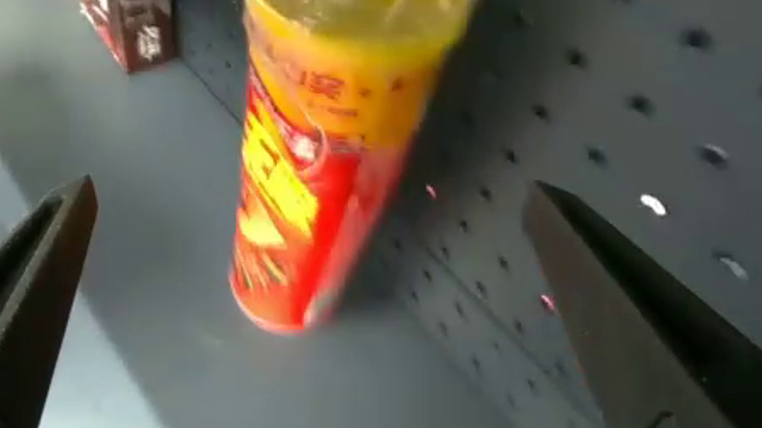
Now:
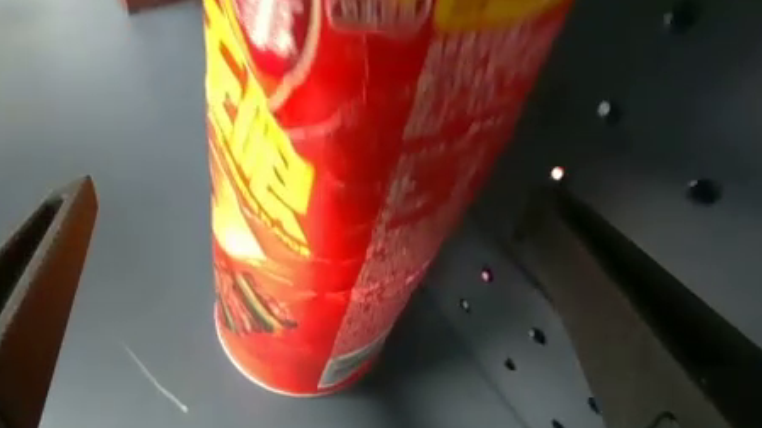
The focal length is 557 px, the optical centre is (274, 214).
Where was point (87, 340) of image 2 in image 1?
[147, 312]
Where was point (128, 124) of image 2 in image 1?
[142, 160]
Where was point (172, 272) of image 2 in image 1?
[196, 262]
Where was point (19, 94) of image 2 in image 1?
[55, 142]
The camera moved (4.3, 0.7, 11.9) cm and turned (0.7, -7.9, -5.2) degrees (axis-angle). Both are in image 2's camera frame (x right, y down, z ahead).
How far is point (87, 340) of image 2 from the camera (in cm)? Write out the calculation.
In image 1: (147, 312)
Lens distortion: small
With the camera's turn undone = (147, 312) rotated by (-0.7, 7.9, 5.2) degrees = (217, 309)
Shift in x = 217 − 87 = 130 px
Pixels from centre = 217 − 274 = -57 px
Depth = (focal length × move right − pixels from centre × move ahead) ÷ shift = (557 × 4.3 − (-57) × 11.9) ÷ 130 = (2395.1 − (-678.3)) ÷ 130 = 3073.4 ÷ 130 = 23.6 cm
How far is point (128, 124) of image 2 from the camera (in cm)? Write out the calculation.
In image 1: (142, 160)
Lens distortion: small
With the camera's turn undone = (142, 160) rotated by (-0.7, 7.9, 5.2) degrees = (226, 160)
Shift in x = 226 − 128 = 98 px
Pixels from centre = 226 − 274 = -48 px
Depth = (focal length × move right − pixels from centre × move ahead) ÷ shift = (557 × 4.3 − (-48) × 11.9) ÷ 98 = (2395.1 − (-571.2)) ÷ 98 = 2966.3 ÷ 98 = 30.3 cm
